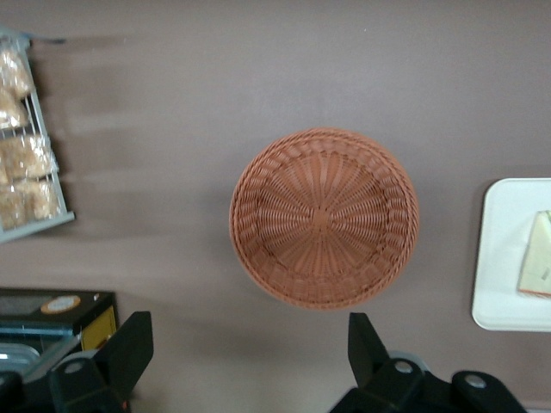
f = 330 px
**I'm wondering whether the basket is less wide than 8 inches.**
nope

